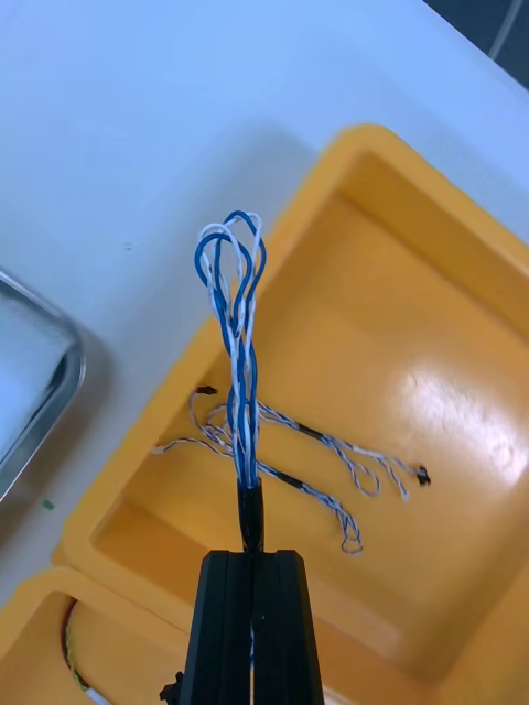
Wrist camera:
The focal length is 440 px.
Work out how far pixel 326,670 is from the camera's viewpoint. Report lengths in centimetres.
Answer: 28.4 cm.
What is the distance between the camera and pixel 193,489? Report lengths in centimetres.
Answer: 31.5 cm.
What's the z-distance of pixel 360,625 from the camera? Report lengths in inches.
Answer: 13.3 in.
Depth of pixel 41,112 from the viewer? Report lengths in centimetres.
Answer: 28.5 cm.
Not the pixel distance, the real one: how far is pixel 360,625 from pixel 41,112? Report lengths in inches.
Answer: 17.2 in.
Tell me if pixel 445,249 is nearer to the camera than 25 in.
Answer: Yes.
